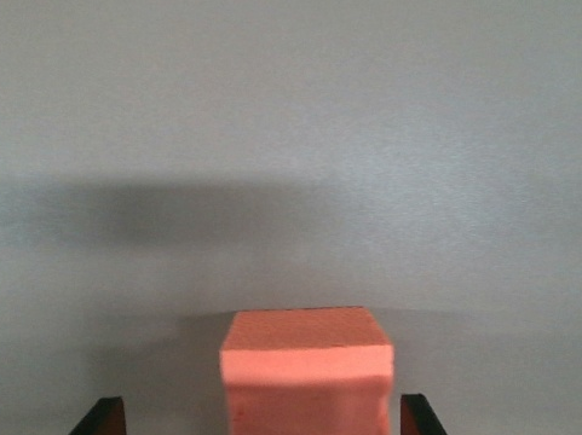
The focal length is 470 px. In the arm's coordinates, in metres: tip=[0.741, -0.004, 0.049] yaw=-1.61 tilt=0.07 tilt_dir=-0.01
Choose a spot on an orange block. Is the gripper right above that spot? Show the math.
Orange block: at (307, 413)
Spot straight below the gripper: (263, 404)
Offset right in the image ≈ 0.016 m
Offset up in the image ≈ -0.003 m
Image right, in the arm's axes = (cos(yaw), sin(yaw)) = (cos(-1.61), sin(-1.61)) = (-0.039, -0.999)
Image up, in the arm's axes = (-sin(yaw), cos(yaw)) = (0.999, -0.039)
Move = offset right × image right + offset up × image up = 0.016 × (-0.039, -0.999) + (-0.003) × (0.999, -0.039) = (-0.004, -0.016) m
Goal = tip + move = (0.741, -0.004) + (-0.004, -0.016) = (0.737, -0.020) m
Length of the move = √((-0.004)² + (-0.016)²) = 0.016 m
Lined up (within 0.02 m)? 0.016 < 0.02, so yes
